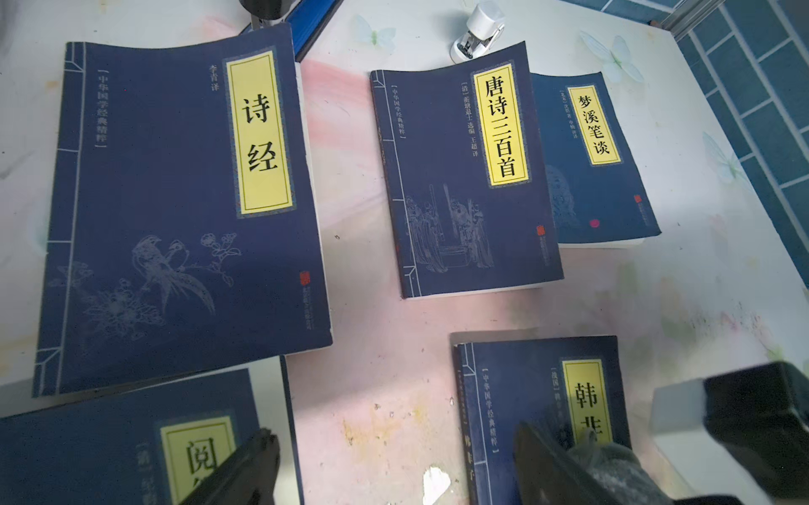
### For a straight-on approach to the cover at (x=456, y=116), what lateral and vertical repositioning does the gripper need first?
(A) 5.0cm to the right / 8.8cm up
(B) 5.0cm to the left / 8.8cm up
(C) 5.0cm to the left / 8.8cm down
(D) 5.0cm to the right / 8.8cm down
A

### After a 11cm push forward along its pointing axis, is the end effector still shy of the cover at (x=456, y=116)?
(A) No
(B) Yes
B

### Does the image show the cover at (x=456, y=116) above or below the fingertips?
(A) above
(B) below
A

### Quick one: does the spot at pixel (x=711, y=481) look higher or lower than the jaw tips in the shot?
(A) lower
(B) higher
A

